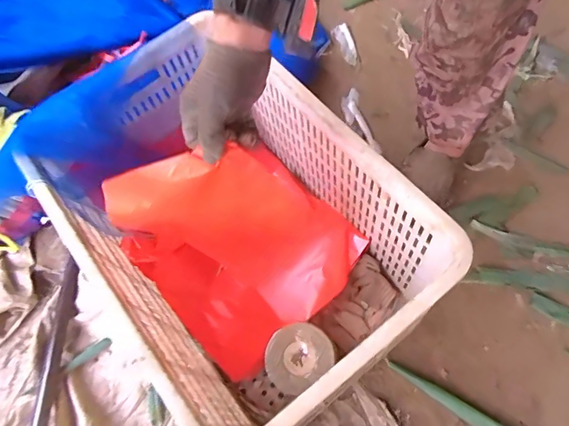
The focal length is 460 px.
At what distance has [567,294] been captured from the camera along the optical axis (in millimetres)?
772

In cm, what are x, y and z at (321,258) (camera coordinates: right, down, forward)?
(5.9, 7.3, 74.0)

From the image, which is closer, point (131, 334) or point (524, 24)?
point (524, 24)

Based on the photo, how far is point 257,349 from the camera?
76.0 cm

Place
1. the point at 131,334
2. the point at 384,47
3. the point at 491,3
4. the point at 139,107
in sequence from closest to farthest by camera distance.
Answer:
the point at 491,3 → the point at 139,107 → the point at 131,334 → the point at 384,47

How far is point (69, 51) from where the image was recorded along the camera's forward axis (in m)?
1.006

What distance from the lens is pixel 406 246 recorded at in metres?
0.632

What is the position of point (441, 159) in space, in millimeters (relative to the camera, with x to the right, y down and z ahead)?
(284, -97, 837)

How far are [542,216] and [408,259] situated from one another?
357 mm

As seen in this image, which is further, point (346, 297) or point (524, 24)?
point (346, 297)

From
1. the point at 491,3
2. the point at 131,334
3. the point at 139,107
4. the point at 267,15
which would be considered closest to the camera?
the point at 267,15

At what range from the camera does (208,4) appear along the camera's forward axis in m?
1.055

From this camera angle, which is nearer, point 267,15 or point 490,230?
point 267,15

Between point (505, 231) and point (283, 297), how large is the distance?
0.423 metres

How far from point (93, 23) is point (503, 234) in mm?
936

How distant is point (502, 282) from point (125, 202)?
0.631 meters

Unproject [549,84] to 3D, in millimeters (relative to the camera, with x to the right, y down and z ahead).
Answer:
(567, -276, 986)

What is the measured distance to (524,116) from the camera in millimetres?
943

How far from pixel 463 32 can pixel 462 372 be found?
0.510 metres

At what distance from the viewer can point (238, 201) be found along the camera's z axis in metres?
0.536

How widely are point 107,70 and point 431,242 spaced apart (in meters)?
0.490

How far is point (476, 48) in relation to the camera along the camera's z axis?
611mm

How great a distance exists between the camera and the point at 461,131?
2.467 feet
